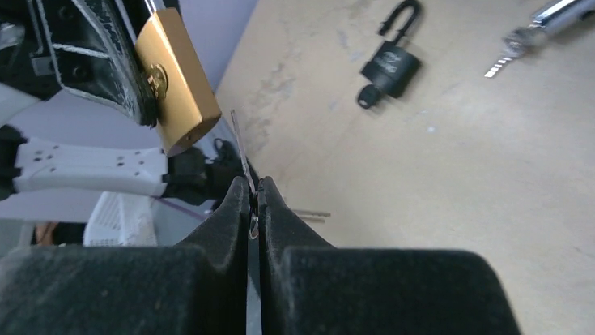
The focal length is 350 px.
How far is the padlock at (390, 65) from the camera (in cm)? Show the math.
True size ≈ 12.5 cm
Edges: (372, 106), (420, 3)
Size in pixels = √((420 − 372)² + (106 − 3)²) = 114 px
Depth = focal length × true size ÷ size in pixels = 350 × 12.5 ÷ 114 = 38.4 cm
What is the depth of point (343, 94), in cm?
47.3
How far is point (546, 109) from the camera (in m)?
0.28
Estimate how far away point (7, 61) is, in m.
0.28
